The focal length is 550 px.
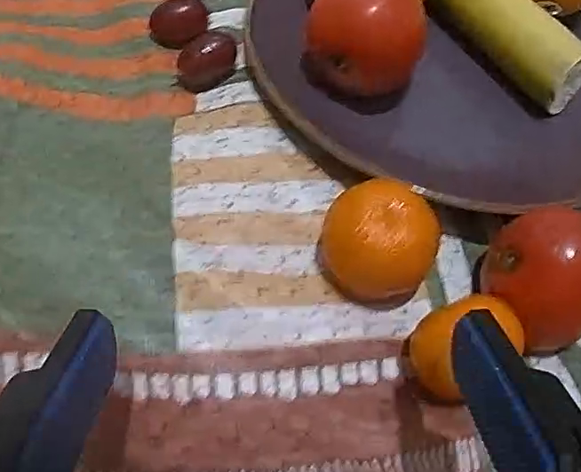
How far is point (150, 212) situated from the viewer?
181 mm

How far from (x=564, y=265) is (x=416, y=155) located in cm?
7.6

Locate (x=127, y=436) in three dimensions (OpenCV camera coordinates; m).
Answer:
(-0.045, 0.057, 0.141)

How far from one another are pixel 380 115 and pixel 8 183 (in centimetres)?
14.7

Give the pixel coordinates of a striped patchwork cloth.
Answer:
(19, 179)

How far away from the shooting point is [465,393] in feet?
0.34

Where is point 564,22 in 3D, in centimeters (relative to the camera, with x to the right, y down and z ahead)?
(15.3, -11.4, 25.8)

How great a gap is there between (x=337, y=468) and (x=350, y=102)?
142 millimetres

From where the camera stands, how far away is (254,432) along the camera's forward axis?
5.86 inches

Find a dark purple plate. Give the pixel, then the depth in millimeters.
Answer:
[505,126], 224 millimeters

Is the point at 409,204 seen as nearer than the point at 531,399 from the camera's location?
No

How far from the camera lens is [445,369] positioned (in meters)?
0.15

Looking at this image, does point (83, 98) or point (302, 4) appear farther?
point (302, 4)

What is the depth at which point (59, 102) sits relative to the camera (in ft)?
0.66

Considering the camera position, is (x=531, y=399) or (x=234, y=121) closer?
(x=531, y=399)

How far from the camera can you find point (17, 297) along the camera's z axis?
151mm

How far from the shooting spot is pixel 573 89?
0.22 metres

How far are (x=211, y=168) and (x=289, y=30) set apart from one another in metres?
0.08

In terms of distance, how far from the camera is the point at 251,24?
0.730ft

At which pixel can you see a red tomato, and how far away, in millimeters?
(363, 33), 190 millimeters
